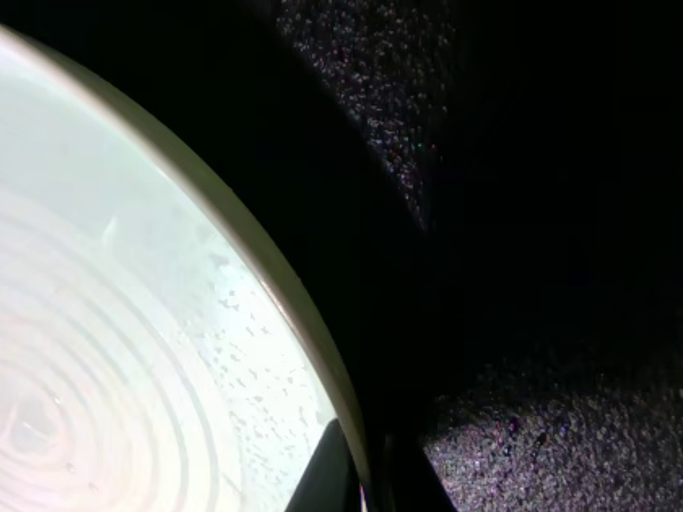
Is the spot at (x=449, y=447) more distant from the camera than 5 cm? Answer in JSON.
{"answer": true}
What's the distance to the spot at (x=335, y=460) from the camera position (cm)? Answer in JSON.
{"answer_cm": 7}
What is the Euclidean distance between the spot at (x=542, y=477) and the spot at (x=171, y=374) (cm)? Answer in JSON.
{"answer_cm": 7}
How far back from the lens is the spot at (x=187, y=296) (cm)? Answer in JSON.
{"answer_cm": 10}
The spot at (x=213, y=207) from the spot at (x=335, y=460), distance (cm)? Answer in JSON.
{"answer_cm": 5}
